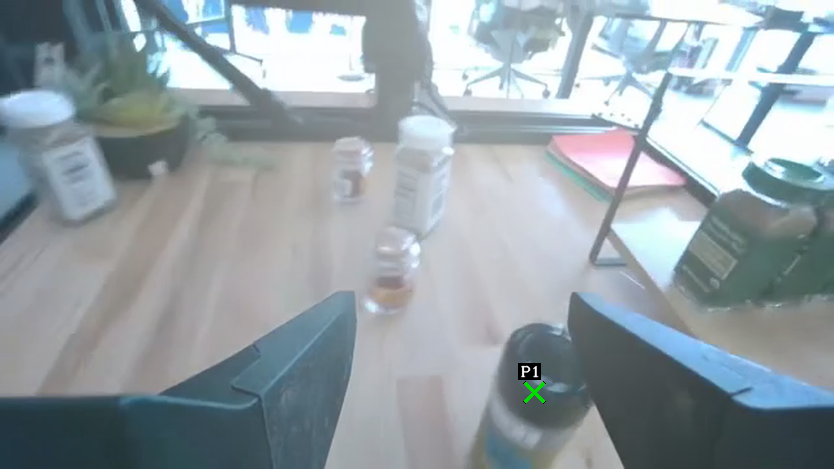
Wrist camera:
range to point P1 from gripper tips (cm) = 8.4
